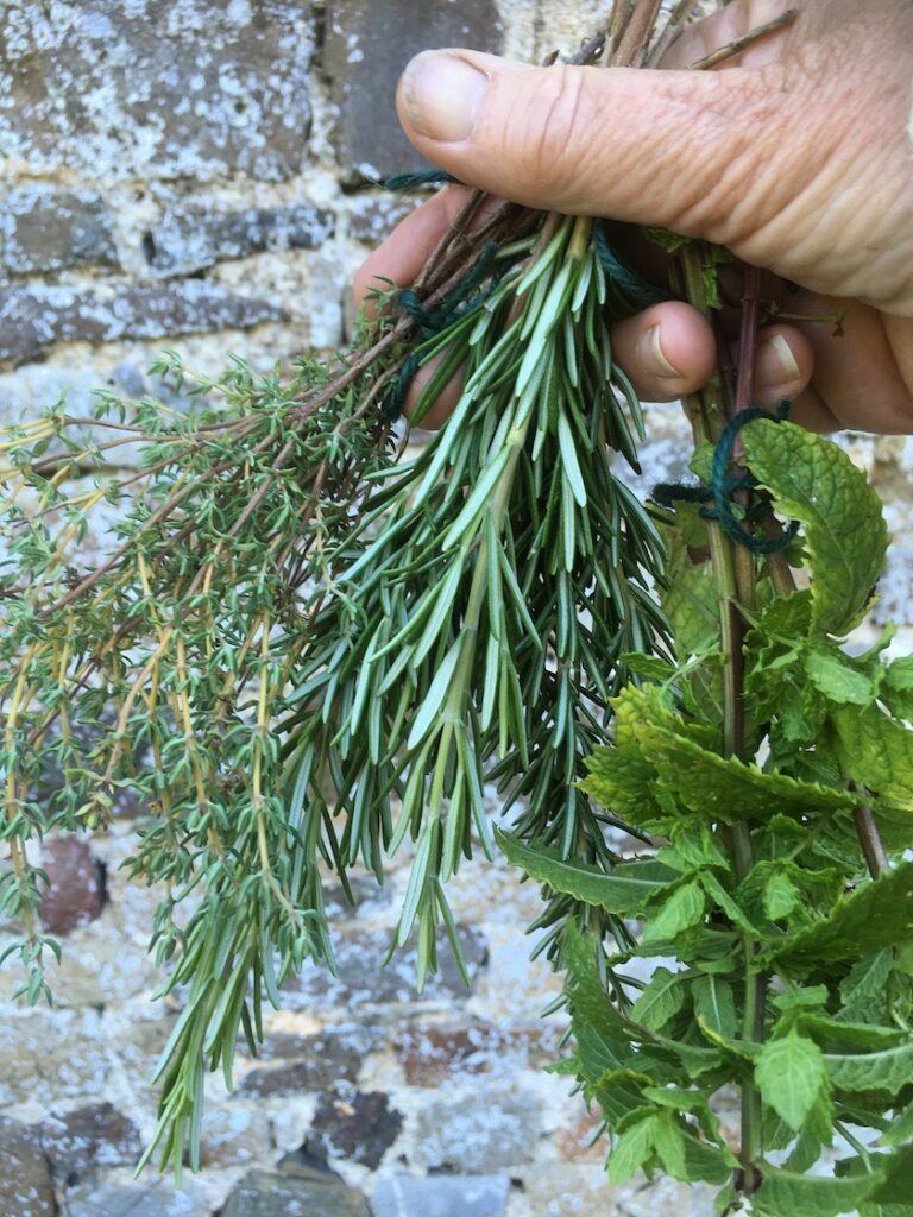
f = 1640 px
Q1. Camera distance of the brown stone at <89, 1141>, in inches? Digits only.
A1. 28.3

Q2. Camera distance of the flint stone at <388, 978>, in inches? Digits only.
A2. 28.1

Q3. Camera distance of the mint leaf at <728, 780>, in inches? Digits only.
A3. 13.5

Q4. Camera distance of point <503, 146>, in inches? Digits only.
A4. 16.8

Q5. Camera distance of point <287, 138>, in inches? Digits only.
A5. 27.0

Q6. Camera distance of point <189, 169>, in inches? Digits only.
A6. 26.9

